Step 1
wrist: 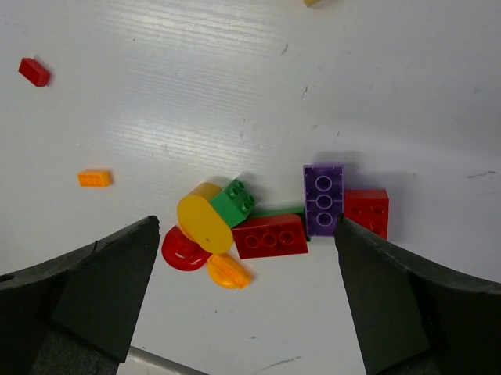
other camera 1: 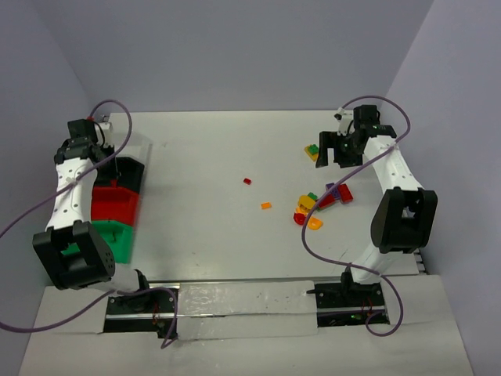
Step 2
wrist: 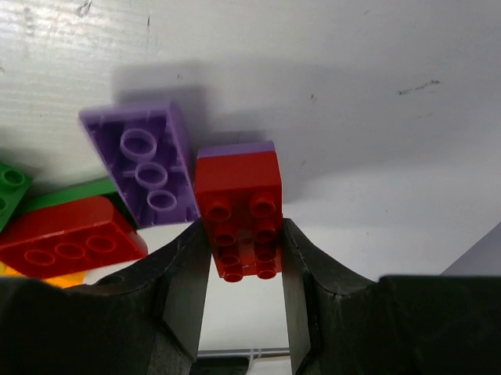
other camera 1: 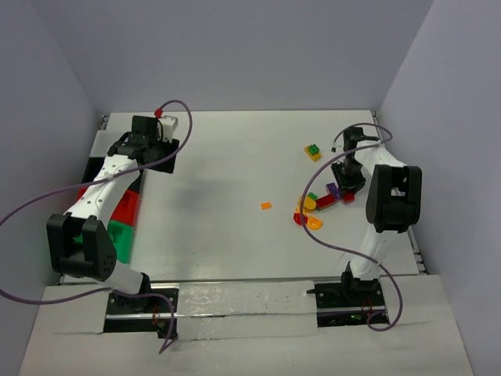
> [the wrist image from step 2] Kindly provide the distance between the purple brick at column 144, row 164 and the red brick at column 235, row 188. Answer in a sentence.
It comes to 4 centimeters.
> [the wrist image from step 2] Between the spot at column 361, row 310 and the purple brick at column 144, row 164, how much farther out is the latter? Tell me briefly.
Just about 8 centimeters.
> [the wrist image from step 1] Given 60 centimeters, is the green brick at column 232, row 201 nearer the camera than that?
yep
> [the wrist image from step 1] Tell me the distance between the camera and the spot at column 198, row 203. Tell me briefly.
27 centimeters, roughly.
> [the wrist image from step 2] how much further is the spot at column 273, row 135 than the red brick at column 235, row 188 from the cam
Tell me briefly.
Looks like 4 centimeters.
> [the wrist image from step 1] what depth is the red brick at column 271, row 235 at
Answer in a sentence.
It's 27 centimeters away.
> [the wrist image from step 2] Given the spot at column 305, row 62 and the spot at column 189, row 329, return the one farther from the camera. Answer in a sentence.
It's the spot at column 305, row 62.
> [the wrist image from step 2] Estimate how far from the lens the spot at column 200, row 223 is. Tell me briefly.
Approximately 13 centimeters.
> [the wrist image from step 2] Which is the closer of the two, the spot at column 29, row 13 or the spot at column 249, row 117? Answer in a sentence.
It's the spot at column 29, row 13.
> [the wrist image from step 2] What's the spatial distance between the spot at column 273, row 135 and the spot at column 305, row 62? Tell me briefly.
Around 4 centimeters, point to point.
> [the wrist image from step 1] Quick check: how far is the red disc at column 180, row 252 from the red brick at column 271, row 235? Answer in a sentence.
I get 11 centimeters.
